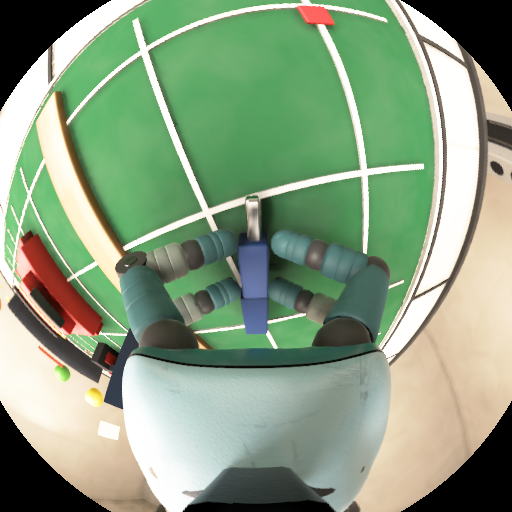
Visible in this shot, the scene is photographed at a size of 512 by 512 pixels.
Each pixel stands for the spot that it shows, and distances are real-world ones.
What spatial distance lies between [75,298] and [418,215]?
0.396m

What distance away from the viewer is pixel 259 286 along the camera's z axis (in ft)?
0.375

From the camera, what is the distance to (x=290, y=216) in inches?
4.18

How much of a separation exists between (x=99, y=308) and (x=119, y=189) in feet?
0.623

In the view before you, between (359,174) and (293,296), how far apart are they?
0.283ft

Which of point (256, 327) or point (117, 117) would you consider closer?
point (117, 117)

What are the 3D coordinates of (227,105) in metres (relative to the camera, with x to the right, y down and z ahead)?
(-0.015, -0.078, 0.068)

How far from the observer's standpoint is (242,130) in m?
0.076

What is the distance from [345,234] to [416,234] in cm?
8.1

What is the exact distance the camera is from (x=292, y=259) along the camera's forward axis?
90mm

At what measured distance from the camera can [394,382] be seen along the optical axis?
109.6cm

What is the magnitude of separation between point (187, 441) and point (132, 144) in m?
0.131

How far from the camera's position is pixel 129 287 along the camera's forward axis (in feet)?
0.180

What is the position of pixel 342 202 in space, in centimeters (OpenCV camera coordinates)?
(5.5, -3.4, 10.0)

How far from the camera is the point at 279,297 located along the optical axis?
11.1cm

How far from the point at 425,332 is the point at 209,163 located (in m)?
2.607

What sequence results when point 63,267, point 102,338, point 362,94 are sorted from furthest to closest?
point 102,338, point 63,267, point 362,94

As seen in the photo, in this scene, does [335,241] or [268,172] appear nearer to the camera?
[268,172]

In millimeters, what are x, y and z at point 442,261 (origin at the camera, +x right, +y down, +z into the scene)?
(245, 7, 139)

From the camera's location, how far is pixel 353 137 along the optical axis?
7.6 centimetres

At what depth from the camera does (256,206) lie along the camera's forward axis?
89 mm

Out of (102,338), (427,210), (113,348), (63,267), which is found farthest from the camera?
(113,348)

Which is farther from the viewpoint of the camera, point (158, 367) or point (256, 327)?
point (256, 327)
